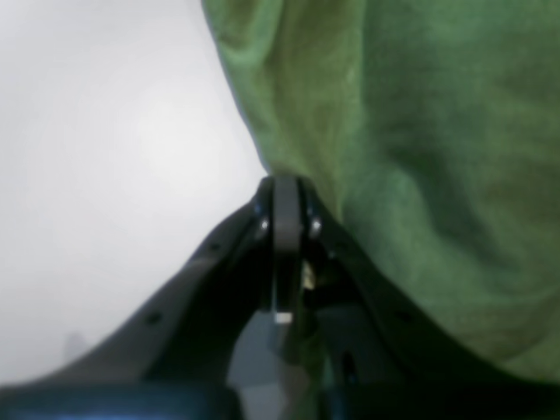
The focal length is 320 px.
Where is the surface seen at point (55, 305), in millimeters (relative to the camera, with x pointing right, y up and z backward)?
(-84, -36, -118)

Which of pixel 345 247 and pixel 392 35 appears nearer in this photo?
pixel 345 247

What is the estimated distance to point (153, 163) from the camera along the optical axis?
12.5cm

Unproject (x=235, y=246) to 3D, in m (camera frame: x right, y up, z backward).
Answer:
(-0.012, -0.010, -0.085)

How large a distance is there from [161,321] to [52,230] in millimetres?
85

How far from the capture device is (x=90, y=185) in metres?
0.120

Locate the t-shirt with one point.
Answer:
(458,174)

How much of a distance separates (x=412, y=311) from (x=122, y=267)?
106mm

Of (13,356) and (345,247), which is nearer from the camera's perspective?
(345,247)

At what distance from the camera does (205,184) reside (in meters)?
0.128

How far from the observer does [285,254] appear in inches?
3.89

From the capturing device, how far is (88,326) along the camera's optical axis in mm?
120

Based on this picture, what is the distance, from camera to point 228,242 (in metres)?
0.086

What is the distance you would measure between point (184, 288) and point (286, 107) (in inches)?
3.39

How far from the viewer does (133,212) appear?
123 mm

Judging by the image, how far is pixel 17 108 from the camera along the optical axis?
114mm

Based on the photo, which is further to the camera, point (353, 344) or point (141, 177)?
point (141, 177)

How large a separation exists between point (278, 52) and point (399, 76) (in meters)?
0.056
